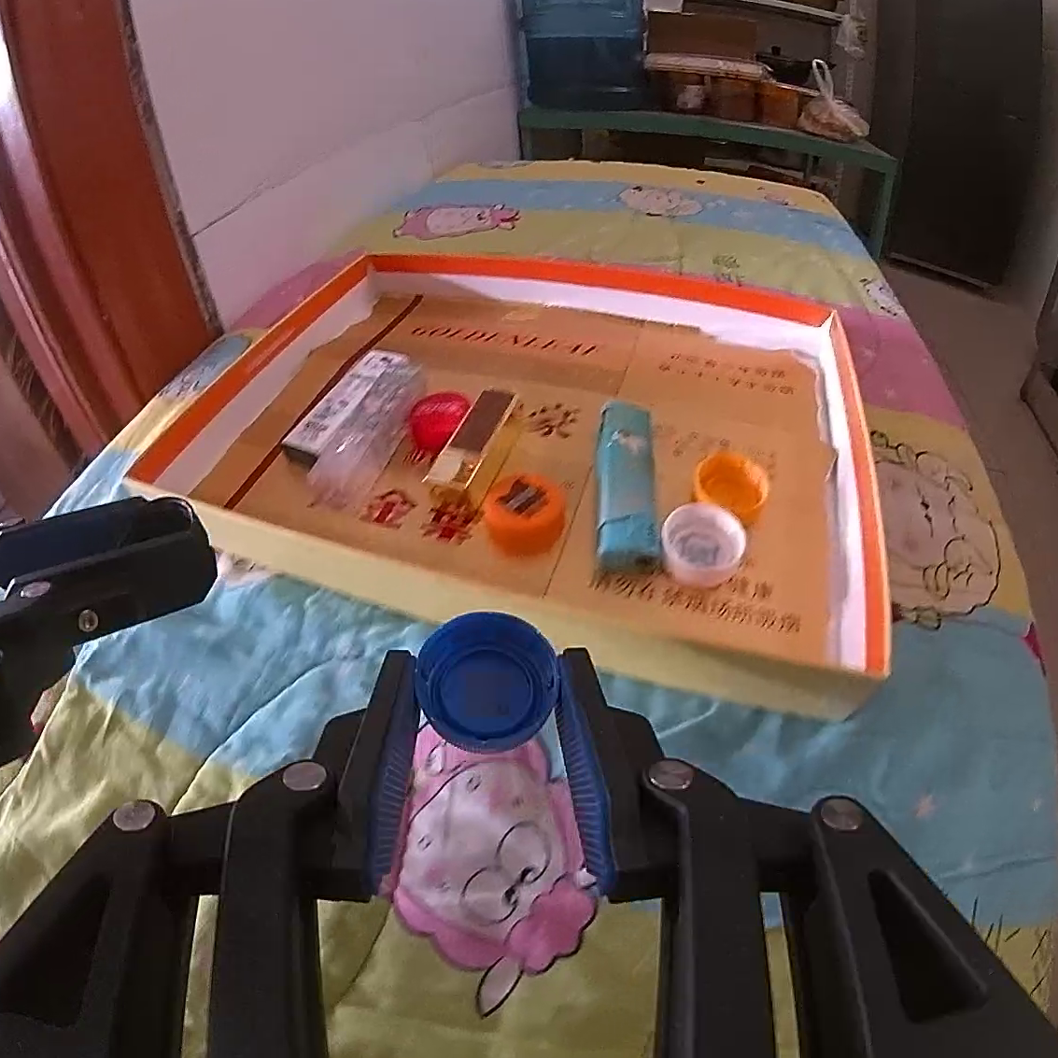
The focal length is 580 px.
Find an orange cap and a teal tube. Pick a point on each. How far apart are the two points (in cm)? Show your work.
Orange cap: pixel (522, 513), depth ≈ 20.7 cm
Teal tube: pixel (625, 483), depth ≈ 21.1 cm
Difference across the image ≈ 4.1 cm
Depth difference = 21.1 - 20.7 = 0.4 cm
Distance = sqrt(difference across the image^2 + depth difference^2) = sqrt(4.1^2 + 0.4^2) = 4.1 cm
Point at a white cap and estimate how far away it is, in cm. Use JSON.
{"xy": [704, 543], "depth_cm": 19.6}
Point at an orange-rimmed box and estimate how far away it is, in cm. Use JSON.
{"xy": [866, 464], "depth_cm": 18.6}
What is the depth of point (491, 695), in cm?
11.6
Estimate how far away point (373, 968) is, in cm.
11.9
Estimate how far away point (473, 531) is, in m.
0.220
